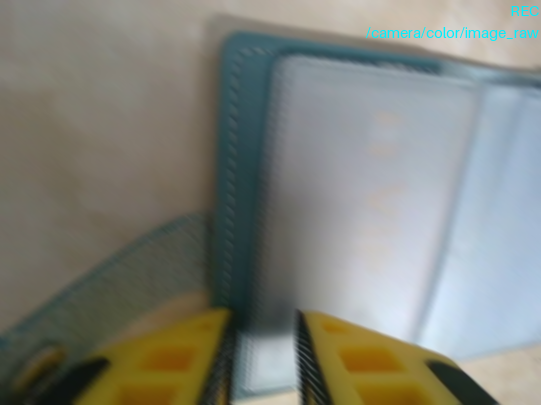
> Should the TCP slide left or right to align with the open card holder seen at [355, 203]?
Right
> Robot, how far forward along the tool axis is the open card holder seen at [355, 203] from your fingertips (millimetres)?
10 mm
